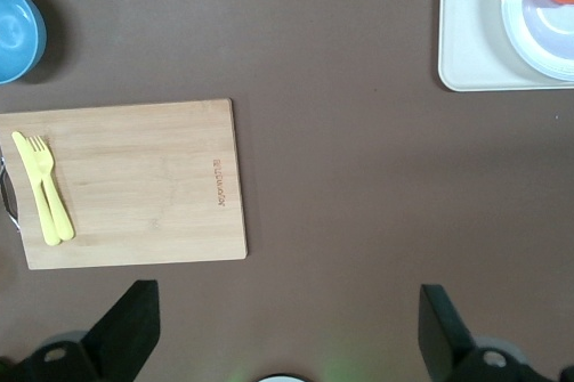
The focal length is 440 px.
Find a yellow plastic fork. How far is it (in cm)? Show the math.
Pixel: (43, 156)
Edges: (36, 136), (68, 239)
Apparent size = √((68 − 36)² + (239 − 136)²) = 108 px
Real size ≈ 15.6 cm
Distance = focal length × real size / apparent size = 440 × 15.6 / 108 = 63.6 cm
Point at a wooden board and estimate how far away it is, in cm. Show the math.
Pixel: (147, 181)
Edges: (15, 193), (237, 178)
Apparent size = √((237 − 15)² + (193 − 178)²) = 223 px
Real size ≈ 32.3 cm
Distance = focal length × real size / apparent size = 440 × 32.3 / 223 = 63.7 cm
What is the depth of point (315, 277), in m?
0.678
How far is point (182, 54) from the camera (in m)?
0.604
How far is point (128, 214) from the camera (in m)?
0.641
